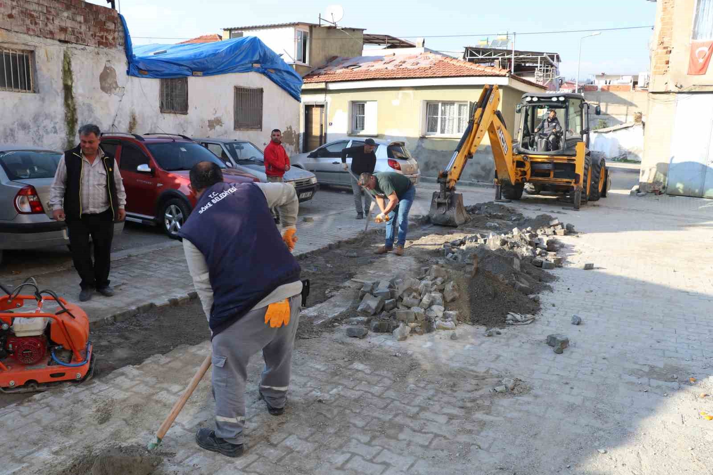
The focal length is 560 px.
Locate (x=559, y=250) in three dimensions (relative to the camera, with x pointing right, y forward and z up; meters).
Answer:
(3.62, 9.99, -0.23)

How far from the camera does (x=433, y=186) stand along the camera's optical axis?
20062 millimetres

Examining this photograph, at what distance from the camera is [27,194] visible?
22.5 feet

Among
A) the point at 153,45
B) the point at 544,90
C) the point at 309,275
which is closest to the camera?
the point at 309,275

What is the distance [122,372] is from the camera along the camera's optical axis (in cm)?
468

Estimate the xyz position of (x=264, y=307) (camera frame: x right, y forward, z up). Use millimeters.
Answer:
(-579, 3533, -441)

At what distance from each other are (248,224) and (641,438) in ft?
10.0

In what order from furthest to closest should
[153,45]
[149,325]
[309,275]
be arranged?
[153,45], [309,275], [149,325]

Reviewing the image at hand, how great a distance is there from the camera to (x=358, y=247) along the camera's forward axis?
969 cm

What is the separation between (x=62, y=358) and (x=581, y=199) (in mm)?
14274

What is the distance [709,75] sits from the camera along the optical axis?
17.6 metres

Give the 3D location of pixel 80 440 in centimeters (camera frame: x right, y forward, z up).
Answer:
(-182, 369, -134)

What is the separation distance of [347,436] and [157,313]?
3289 millimetres

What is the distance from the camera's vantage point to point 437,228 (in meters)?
11.6

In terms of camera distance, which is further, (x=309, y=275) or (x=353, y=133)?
(x=353, y=133)

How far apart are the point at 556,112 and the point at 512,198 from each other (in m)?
2.65

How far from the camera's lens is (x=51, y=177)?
7.39 metres

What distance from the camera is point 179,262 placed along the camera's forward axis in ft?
26.8

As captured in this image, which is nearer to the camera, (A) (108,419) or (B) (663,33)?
(A) (108,419)

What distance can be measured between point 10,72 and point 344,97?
45.6 ft

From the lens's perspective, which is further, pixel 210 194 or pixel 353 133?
pixel 353 133

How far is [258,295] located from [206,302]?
35 centimetres

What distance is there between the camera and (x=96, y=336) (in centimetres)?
547
